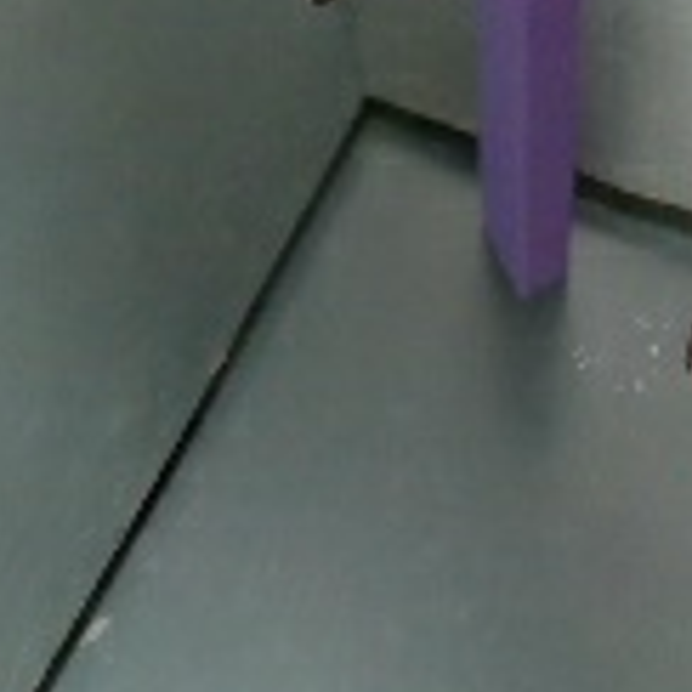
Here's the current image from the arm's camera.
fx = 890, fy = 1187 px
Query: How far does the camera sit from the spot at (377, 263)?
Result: 32.6 centimetres
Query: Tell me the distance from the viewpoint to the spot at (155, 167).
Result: 30.1 centimetres
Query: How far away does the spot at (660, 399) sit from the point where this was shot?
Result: 28.1 centimetres
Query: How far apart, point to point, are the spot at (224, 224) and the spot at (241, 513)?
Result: 7.5 centimetres
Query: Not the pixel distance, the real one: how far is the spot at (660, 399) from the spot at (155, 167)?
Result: 17.5 centimetres
